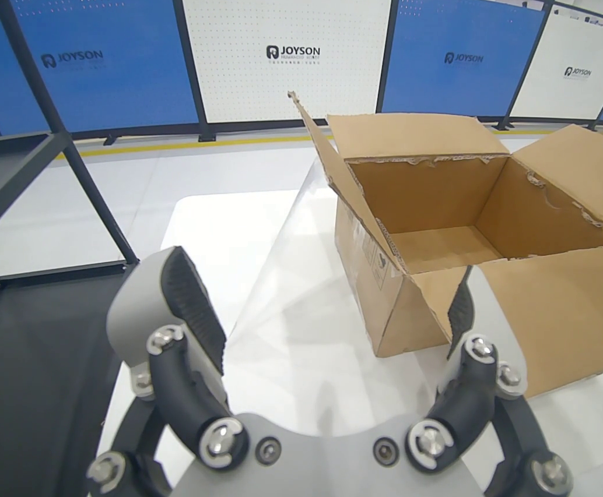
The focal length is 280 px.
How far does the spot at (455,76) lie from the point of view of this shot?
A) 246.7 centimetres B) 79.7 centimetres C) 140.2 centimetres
A

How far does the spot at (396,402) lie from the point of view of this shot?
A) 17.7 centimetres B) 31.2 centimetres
B

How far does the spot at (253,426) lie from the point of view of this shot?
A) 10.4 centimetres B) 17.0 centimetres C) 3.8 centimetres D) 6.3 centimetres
D

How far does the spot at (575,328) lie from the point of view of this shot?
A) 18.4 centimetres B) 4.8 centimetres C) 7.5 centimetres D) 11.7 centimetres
A

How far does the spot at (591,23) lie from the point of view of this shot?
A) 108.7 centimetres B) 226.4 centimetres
B

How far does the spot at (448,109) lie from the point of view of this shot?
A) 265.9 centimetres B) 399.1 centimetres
A

